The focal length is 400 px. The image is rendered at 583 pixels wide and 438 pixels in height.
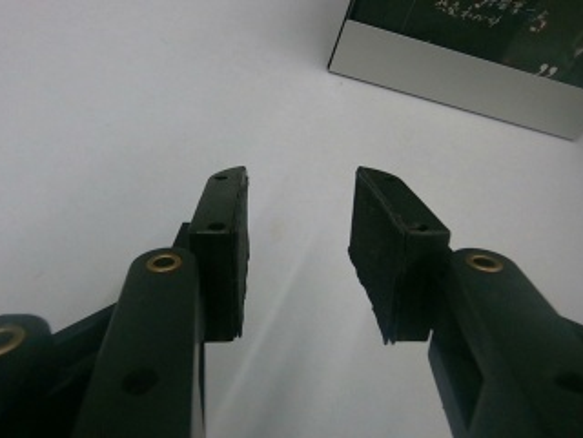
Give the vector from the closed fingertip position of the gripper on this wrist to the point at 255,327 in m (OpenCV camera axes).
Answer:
(-0.014, 0.044, 0.036)

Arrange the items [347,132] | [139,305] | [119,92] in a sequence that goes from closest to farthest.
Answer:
[139,305], [119,92], [347,132]

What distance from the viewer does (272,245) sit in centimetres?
16.3

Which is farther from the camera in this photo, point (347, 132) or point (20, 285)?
point (347, 132)

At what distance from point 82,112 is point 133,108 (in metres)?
0.022

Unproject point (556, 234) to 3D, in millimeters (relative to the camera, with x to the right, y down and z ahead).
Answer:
(135, 8, 205)

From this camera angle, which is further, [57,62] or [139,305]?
[57,62]

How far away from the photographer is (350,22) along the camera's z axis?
0.204 m

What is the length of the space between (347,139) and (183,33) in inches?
4.29

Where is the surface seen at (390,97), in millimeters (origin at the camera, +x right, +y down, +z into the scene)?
(57, -70, 231)

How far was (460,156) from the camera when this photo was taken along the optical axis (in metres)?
0.219

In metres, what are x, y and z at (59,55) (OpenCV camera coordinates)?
(-0.114, -0.080, 0.188)

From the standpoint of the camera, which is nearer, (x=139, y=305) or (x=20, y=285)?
(x=139, y=305)

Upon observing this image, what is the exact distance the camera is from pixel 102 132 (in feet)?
0.561

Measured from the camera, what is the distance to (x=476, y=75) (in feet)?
0.728

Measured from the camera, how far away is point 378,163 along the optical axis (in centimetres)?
20.1

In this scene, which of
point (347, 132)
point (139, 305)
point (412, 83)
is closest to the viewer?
point (139, 305)

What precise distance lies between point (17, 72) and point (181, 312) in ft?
0.587

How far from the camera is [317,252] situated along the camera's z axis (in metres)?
0.166

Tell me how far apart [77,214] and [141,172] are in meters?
0.031

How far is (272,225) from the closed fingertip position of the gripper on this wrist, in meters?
0.061

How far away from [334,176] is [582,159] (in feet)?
0.540

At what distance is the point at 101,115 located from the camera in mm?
175

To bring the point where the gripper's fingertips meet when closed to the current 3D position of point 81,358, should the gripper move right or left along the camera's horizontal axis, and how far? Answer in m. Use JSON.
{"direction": "left", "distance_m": 0.035}

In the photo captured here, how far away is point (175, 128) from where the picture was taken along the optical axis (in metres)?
0.182

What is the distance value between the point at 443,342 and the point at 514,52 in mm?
195

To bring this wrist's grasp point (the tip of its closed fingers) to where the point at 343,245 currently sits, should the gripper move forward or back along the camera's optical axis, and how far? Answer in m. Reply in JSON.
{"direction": "forward", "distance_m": 0.063}
